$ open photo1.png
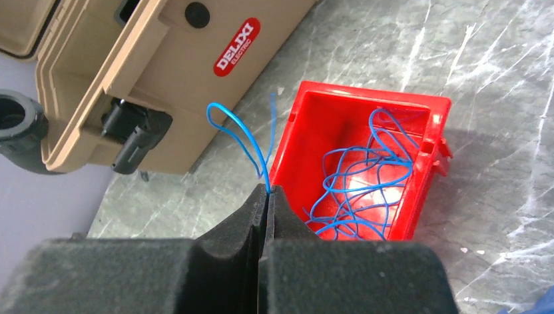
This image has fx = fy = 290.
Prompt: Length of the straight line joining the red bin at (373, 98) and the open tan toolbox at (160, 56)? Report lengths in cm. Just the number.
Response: 20.3

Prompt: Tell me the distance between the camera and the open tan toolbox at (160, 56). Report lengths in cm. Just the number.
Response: 27.8

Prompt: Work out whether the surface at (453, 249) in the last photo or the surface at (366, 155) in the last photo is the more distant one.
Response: surface at (366, 155) in the last photo

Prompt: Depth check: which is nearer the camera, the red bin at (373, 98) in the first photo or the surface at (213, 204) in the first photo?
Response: red bin at (373, 98) in the first photo

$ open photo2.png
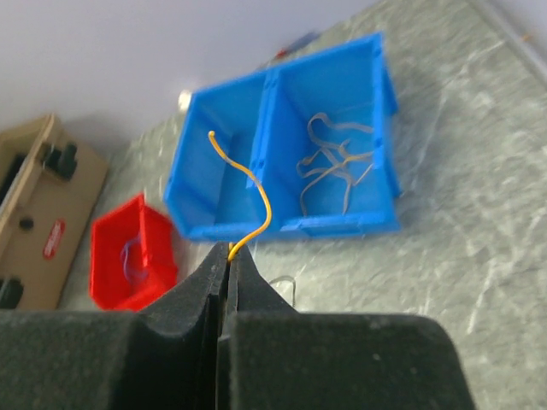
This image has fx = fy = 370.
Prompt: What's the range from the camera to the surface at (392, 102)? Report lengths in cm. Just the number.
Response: 52.2

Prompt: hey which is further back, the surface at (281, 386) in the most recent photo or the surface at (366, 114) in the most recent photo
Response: surface at (366, 114) in the most recent photo

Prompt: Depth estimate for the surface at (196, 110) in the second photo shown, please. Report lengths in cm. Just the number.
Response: 59.5

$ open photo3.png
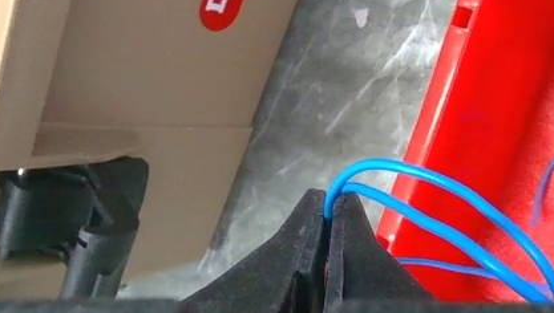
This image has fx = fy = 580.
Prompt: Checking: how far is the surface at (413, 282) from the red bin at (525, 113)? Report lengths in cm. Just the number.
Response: 18.5

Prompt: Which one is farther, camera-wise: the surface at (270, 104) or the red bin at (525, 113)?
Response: surface at (270, 104)

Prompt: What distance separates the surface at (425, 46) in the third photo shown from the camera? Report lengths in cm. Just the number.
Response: 28.5

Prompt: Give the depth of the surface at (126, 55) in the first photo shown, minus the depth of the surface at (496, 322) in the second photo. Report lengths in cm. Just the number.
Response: -12.9

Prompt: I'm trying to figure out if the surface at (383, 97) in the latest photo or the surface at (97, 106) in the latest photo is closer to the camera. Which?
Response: surface at (97, 106) in the latest photo

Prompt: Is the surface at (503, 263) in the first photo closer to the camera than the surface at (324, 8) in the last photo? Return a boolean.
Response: True

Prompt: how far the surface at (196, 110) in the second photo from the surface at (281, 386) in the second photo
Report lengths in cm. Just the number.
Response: 60.4

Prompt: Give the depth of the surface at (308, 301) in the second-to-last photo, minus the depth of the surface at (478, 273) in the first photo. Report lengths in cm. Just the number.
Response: 26.3

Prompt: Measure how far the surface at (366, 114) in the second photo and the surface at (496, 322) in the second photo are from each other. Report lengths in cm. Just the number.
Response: 31.8

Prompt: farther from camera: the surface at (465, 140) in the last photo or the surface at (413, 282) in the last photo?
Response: surface at (465, 140) in the last photo

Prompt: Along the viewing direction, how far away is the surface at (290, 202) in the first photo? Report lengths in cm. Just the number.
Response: 26.7

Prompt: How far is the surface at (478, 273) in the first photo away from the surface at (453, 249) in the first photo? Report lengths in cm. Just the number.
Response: 2.2

